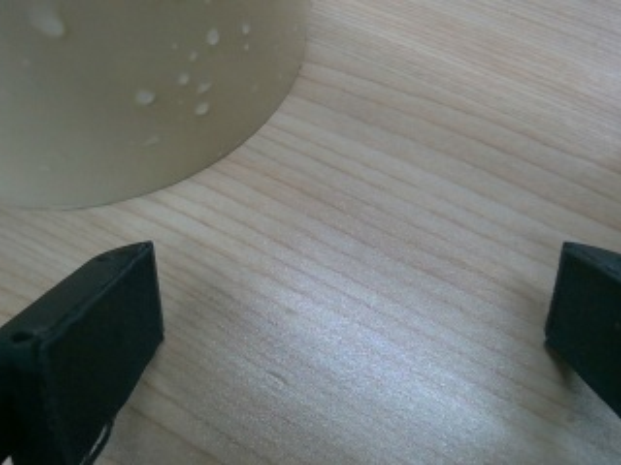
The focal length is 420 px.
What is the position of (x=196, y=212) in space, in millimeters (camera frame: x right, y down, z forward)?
(-31, -6, 115)

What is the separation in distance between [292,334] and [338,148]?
0.055 metres

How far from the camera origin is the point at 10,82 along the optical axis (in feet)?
0.246

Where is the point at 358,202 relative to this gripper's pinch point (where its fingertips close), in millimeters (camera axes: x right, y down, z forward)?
(2, -17, 3)

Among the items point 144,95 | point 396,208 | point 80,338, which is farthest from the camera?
point 396,208

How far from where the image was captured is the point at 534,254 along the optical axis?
0.349ft

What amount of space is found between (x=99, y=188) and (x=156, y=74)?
1.48 inches

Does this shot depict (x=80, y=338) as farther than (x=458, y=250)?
No

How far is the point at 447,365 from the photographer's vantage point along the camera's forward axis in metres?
0.095

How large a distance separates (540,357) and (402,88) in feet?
0.285

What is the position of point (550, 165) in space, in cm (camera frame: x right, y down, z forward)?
(6.8, -1.9, 11.9)

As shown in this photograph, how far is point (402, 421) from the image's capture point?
3.56 inches

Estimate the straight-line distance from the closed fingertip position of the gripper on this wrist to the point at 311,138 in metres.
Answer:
0.040

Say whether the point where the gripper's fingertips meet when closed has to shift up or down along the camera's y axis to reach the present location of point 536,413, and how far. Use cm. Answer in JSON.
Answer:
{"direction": "down", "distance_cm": 3.1}

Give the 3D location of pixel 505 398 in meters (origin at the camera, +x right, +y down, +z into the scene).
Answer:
(0.043, 0.037, 0.092)

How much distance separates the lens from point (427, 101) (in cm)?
13.0

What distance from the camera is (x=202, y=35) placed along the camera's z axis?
8.8 centimetres

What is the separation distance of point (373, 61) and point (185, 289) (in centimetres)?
9.4

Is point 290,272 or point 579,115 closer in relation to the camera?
point 290,272

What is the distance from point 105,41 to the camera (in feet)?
0.247

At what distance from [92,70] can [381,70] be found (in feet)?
0.292

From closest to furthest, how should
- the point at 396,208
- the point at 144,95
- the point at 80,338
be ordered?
the point at 80,338
the point at 144,95
the point at 396,208

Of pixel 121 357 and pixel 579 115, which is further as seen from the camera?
pixel 579 115

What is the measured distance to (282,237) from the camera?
0.111 metres

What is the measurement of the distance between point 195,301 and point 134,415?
0.028 m

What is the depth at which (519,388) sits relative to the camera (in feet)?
0.304

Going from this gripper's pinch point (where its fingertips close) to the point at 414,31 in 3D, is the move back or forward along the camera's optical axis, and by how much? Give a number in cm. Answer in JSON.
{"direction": "forward", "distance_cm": 3.3}
